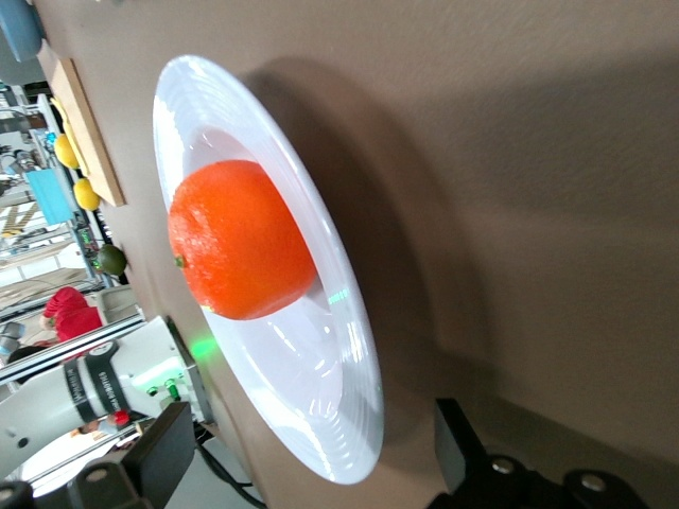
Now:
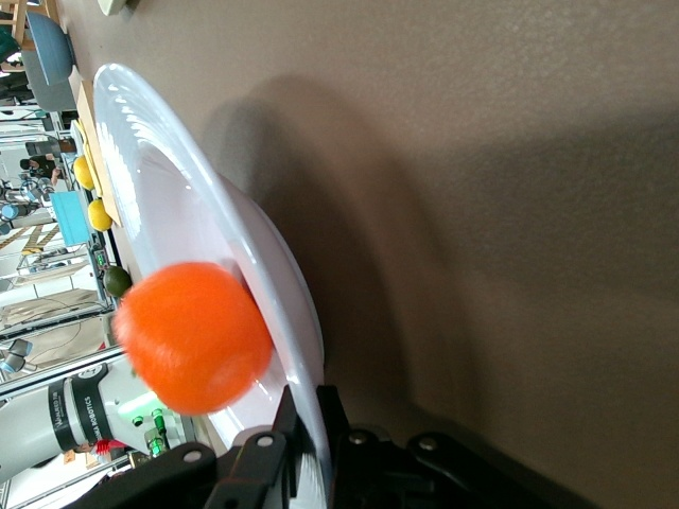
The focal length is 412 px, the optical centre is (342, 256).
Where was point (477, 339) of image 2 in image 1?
[486, 300]
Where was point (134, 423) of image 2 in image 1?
[149, 393]
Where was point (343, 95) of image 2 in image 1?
[365, 103]
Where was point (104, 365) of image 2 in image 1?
[114, 341]
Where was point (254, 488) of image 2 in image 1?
on the gripper
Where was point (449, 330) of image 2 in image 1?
[463, 294]
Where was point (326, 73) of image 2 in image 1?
[348, 82]
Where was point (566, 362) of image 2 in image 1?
[555, 314]
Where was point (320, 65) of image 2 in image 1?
[342, 74]
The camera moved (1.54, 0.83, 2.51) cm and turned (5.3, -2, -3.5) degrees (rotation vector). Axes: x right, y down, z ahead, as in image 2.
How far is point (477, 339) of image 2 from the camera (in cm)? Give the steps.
Match in image 1: (486, 300)
Lens distortion: small
With the camera's turn undone = (486, 300) rotated by (-5.3, 2, 3.5) degrees = (500, 349)
Shift in x = 500 - 477 = 23 px
Pixels from centre = 500 - 342 = 158 px
Depth = (focal length · move right - pixels from centre · move ahead) / shift = (412 · 1.54 - 158 · 2.51) / 23 = (634.48 - 396.58) / 23 = 237.9 / 23 = 10.3 cm
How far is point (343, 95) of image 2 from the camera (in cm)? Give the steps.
Match in image 1: (365, 103)
Lens distortion: small
With the camera's turn undone = (365, 103) rotated by (-5.3, 2, 3.5) degrees = (387, 147)
Shift in y = 147 - 95 = 52 px
Pixels from centre = 147 - 256 = -109 px
Depth = (focal length · move down - pixels from centre · move ahead) / shift = (412 · 0.83 - (-109) · 2.51) / 52 = (341.96 - (-273.59)) / 52 = 615.55 / 52 = 11.8 cm
